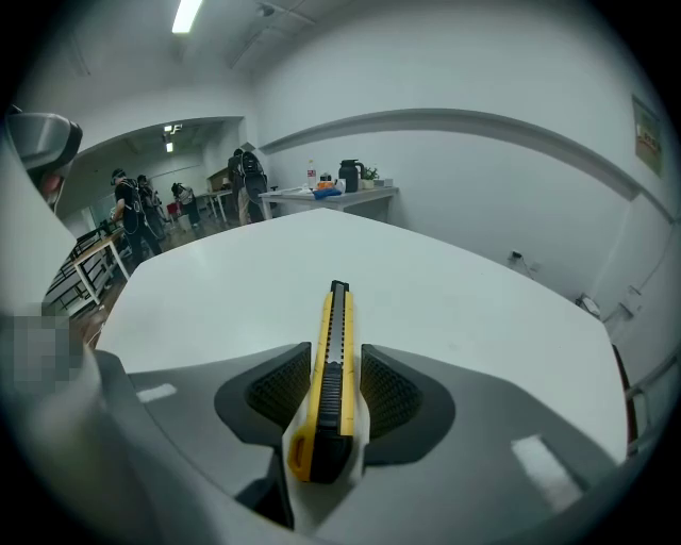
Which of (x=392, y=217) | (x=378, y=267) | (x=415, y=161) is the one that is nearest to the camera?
(x=378, y=267)

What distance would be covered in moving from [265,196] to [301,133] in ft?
4.16

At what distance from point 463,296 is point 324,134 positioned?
2206 mm

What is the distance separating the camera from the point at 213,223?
3.63 m

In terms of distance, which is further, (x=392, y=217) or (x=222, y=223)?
(x=222, y=223)

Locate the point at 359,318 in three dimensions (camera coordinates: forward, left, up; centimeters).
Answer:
(15.4, -1.9, -4.9)

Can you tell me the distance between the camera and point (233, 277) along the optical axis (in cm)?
21.5

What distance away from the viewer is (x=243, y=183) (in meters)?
1.93

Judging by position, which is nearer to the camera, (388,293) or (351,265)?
(388,293)

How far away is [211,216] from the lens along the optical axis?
428.5cm

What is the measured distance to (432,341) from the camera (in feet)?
0.41

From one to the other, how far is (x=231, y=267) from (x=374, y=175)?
4.088ft

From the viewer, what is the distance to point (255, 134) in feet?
7.34

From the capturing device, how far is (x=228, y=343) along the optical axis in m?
0.13

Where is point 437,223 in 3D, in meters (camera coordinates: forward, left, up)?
(1.335, -0.909, 0.431)

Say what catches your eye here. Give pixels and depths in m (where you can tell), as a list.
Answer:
- table (213, 287): 0.194 m
- knife (331, 361)

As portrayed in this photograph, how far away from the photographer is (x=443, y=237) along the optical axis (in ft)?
4.46

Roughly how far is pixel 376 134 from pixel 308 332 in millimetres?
1811
